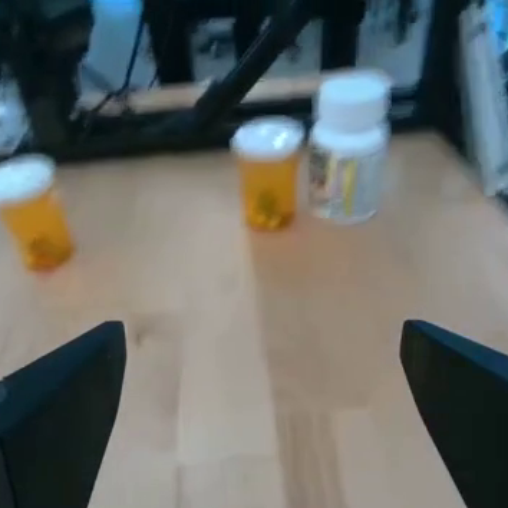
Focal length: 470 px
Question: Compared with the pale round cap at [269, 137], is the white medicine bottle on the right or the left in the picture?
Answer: right

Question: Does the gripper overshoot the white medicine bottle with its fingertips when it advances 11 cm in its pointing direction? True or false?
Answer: false

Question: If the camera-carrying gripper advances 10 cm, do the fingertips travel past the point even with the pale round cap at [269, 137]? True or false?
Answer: false

